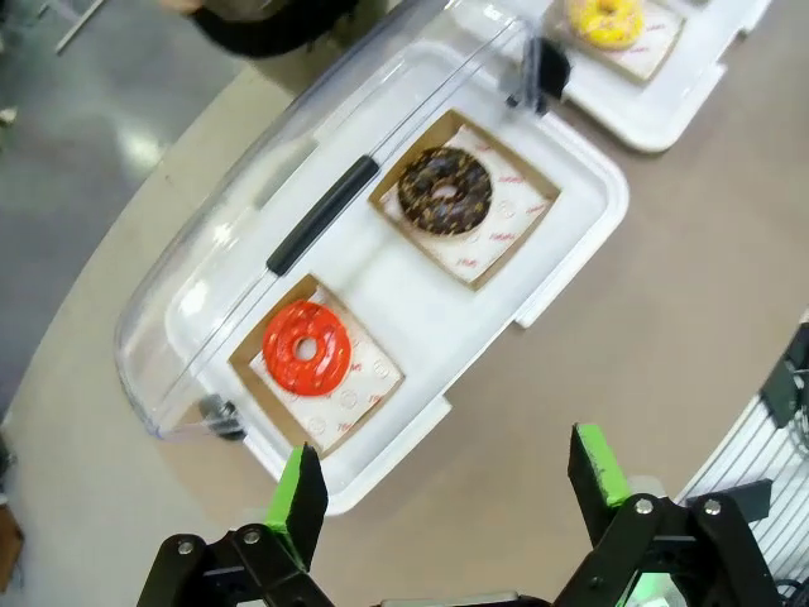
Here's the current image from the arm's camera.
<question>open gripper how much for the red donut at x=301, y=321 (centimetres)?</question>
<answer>9 cm</answer>
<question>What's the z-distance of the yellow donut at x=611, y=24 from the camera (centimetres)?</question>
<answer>41 cm</answer>
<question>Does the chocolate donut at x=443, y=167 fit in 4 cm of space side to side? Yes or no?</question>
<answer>No</answer>
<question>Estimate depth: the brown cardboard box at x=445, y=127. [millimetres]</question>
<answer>443 mm</answer>
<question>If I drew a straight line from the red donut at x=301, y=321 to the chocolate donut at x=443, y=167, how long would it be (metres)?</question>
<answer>0.20 m</answer>
